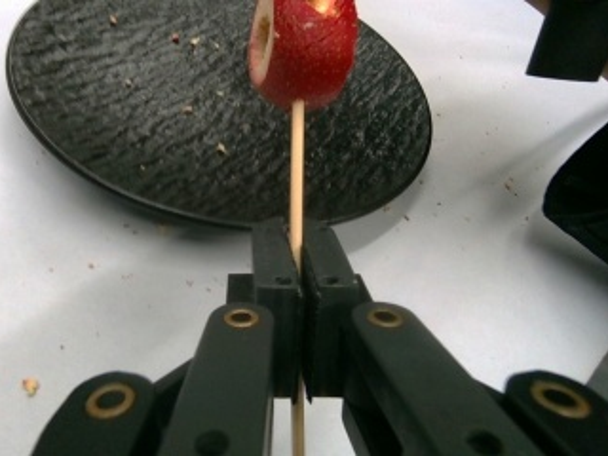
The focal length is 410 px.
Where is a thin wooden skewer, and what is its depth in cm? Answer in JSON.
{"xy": [299, 107], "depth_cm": 9.8}
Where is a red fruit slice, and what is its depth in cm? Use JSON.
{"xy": [304, 33], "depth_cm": 9.1}
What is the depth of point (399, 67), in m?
0.240
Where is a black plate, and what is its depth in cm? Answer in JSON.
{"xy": [105, 80], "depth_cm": 19.6}
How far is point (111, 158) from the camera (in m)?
0.161
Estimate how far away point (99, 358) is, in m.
0.135
